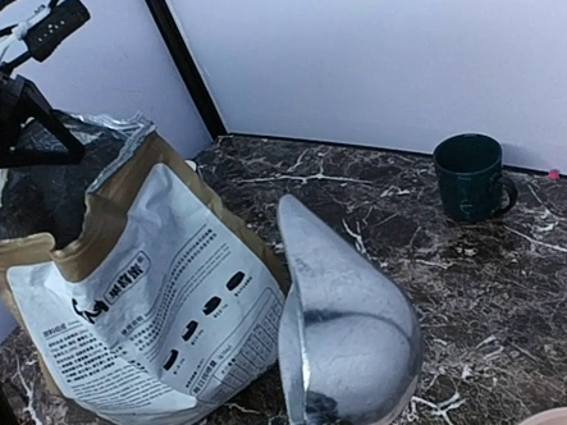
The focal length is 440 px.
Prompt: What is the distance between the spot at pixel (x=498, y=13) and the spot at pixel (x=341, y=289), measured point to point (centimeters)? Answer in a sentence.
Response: The spot at pixel (x=498, y=13) and the spot at pixel (x=341, y=289) sit about 53.0 cm from each other.

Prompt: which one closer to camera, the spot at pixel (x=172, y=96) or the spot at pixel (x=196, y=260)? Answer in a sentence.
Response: Comparing the spot at pixel (x=172, y=96) with the spot at pixel (x=196, y=260), the nearer to the camera is the spot at pixel (x=196, y=260).

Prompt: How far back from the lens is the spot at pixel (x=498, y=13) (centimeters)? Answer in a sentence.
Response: The camera is separated from the spot at pixel (x=498, y=13) by 47.8 cm.

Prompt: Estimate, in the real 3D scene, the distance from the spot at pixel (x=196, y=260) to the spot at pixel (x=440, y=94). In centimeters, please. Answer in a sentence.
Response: The 3D distance between the spot at pixel (x=196, y=260) and the spot at pixel (x=440, y=94) comes to 46.9 cm.

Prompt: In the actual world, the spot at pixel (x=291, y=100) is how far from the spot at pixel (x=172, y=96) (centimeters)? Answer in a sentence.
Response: As the crow flies, the spot at pixel (x=291, y=100) to the spot at pixel (x=172, y=96) is 29.4 cm.

